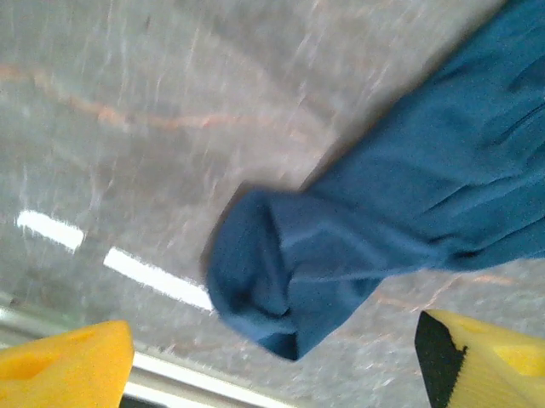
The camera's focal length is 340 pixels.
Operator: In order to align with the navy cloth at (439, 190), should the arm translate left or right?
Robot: Right.
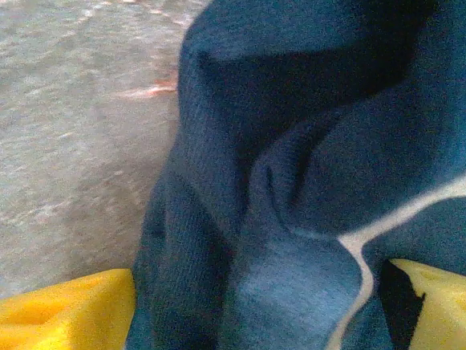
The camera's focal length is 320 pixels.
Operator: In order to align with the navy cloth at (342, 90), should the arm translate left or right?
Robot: Right.
